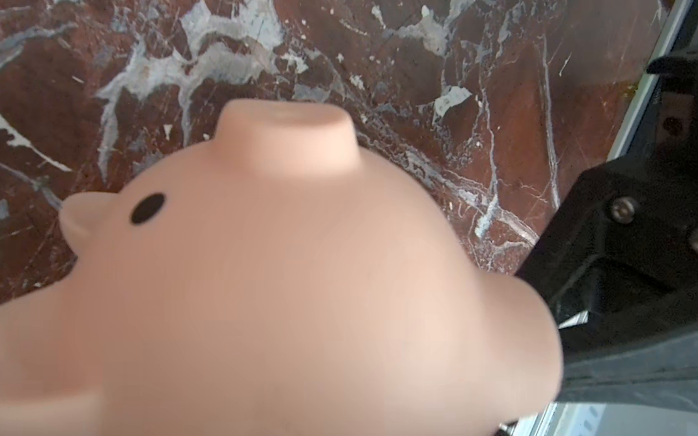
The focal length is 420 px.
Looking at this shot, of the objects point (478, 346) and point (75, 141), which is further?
point (75, 141)

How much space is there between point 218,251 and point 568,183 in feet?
0.960

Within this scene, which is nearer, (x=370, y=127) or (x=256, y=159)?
(x=256, y=159)

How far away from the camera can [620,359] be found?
109 mm

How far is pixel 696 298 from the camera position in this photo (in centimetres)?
11.1

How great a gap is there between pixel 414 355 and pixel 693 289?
81 mm

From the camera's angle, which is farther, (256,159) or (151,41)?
(151,41)

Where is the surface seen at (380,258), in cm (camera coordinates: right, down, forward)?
(0.4, 0.6, 7.0)

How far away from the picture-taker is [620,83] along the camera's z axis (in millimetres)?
334

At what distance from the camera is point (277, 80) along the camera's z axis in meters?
0.160

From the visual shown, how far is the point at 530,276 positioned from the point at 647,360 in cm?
3.2

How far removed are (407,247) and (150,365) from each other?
0.147 ft

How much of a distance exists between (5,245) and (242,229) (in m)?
0.094

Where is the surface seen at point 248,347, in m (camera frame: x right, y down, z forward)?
(-0.015, 0.018, 0.061)

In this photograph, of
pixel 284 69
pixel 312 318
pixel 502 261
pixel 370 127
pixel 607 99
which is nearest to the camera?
pixel 312 318

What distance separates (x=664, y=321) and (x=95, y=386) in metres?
0.120

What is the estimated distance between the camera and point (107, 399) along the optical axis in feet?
0.197

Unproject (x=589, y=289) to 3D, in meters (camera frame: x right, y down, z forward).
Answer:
(0.077, 0.022, 0.154)

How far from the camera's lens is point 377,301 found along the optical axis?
68mm

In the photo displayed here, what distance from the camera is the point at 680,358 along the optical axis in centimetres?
11.1

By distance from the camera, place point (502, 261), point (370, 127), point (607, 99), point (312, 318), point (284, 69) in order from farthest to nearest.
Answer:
1. point (607, 99)
2. point (502, 261)
3. point (370, 127)
4. point (284, 69)
5. point (312, 318)

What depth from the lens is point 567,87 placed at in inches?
11.43

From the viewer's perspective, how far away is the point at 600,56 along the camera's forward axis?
31.2 cm
